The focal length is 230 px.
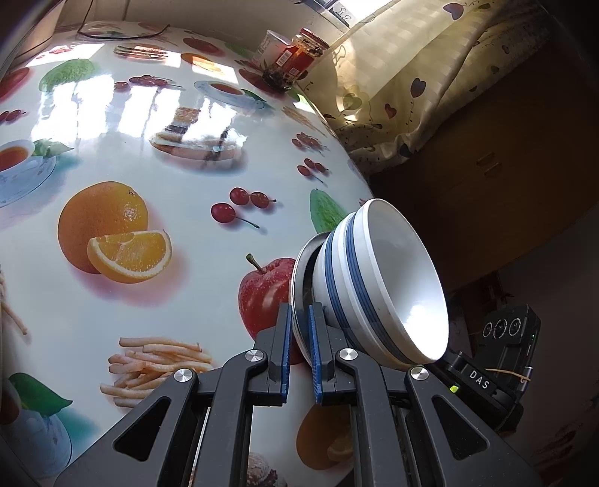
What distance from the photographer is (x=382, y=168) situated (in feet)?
2.074

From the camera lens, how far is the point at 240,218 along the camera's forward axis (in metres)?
0.177

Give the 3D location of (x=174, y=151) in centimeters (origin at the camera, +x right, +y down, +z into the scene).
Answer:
(-10.3, -8.4, 15.9)

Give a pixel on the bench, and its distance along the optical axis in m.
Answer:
(180,225), 0.140 m

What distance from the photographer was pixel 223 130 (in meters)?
0.209

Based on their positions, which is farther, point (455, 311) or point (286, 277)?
point (455, 311)

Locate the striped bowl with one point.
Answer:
(378, 277)

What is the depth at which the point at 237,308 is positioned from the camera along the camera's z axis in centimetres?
14.4

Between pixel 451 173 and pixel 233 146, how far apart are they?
3.099 ft

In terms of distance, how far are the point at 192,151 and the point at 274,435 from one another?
228 millimetres

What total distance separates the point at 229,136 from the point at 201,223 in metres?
0.117

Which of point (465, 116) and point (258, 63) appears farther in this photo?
point (465, 116)

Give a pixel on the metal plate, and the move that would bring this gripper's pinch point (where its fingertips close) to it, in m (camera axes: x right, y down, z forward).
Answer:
(301, 279), offset (0.003, -0.019, 0.000)

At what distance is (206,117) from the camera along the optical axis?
0.202m

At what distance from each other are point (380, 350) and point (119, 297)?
0.464ft

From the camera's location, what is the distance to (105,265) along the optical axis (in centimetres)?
9.6

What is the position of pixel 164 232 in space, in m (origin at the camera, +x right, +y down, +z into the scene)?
(-0.086, -0.013, 0.131)

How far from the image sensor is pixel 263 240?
0.602ft

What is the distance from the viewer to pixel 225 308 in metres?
0.138

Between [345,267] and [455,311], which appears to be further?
[455,311]
